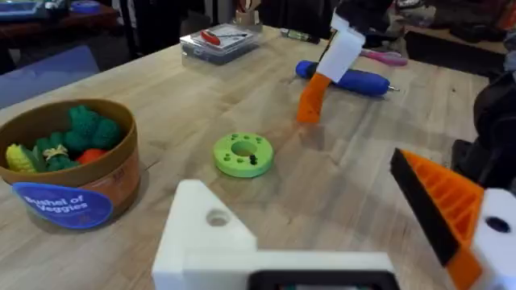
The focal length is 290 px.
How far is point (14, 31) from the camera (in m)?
1.132
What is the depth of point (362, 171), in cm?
44.2
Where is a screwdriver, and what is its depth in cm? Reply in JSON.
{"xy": [364, 83], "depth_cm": 62.5}
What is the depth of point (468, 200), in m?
0.123
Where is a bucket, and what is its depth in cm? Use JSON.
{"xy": [101, 181], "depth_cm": 29.2}
